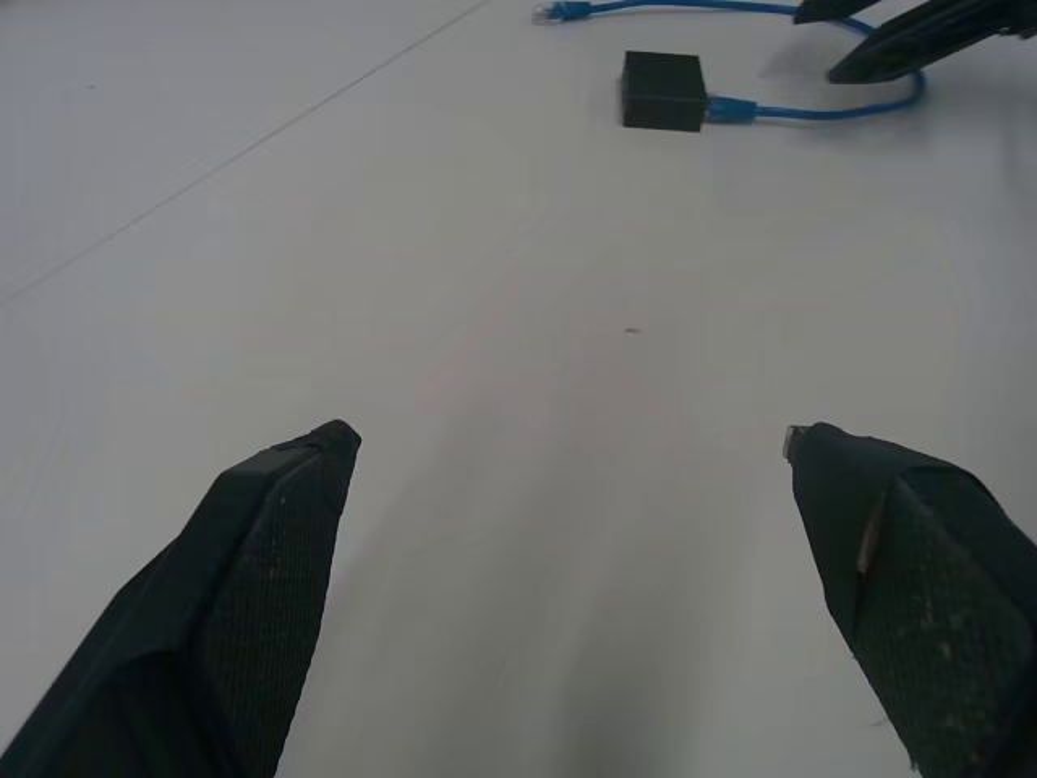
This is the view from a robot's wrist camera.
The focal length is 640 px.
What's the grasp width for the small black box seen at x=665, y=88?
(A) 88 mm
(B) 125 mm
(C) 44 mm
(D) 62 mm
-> C
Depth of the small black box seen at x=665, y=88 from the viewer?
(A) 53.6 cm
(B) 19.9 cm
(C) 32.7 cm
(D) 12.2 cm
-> C
